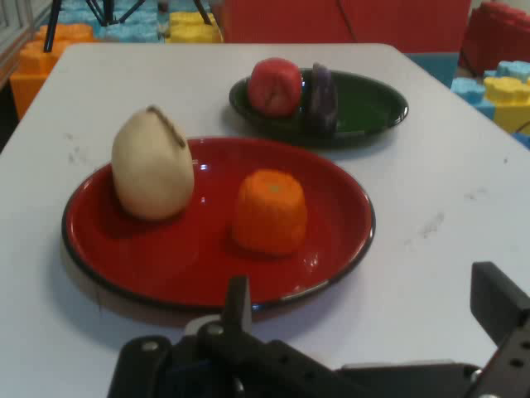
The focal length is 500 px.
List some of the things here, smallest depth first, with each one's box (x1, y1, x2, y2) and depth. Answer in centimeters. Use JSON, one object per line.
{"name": "orange pumpkin toy", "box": [233, 169, 307, 255], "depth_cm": 38.9}
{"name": "red plate", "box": [62, 138, 375, 310], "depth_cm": 39.5}
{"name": "beige pear toy", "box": [112, 106, 195, 221], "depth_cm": 40.3}
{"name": "red apple toy", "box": [247, 58, 302, 118], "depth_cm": 62.1}
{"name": "green oval plate", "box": [229, 69, 408, 147], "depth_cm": 67.1}
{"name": "yellow plastic block", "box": [166, 24, 222, 43], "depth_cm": 120.0}
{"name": "orange plastic block", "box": [10, 24, 95, 119], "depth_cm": 128.1}
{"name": "blue plastic block", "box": [99, 23, 160, 42], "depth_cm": 128.2}
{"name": "blue plastic block", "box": [407, 53, 459, 87], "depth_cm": 130.5}
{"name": "yellow plastic block", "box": [170, 12, 216, 27], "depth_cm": 130.9}
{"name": "blue plastic block", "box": [451, 77, 495, 120], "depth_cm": 139.6}
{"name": "yellow plastic block", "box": [484, 77, 530, 133], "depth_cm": 142.9}

